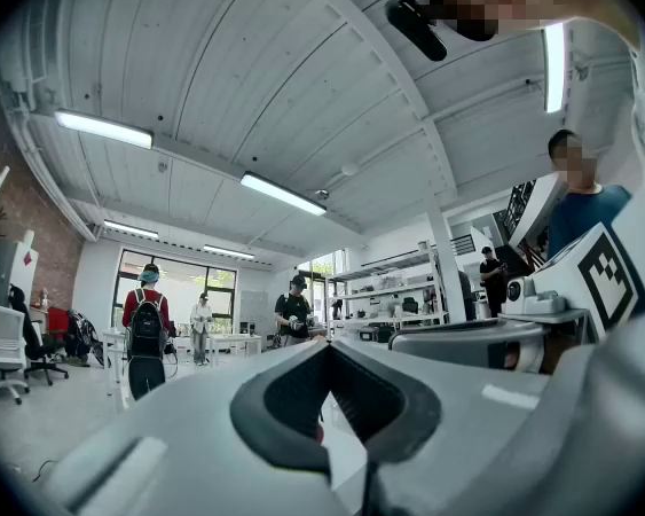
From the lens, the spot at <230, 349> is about 416 cm away.
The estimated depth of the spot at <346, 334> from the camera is 292 cm.
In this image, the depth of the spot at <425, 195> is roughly 249 cm.
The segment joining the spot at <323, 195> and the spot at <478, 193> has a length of 238 cm.
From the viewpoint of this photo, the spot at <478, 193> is 200 cm away.
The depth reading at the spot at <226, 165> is 171 cm.
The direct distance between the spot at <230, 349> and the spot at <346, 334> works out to 340 cm.
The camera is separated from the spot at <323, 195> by 195 cm.
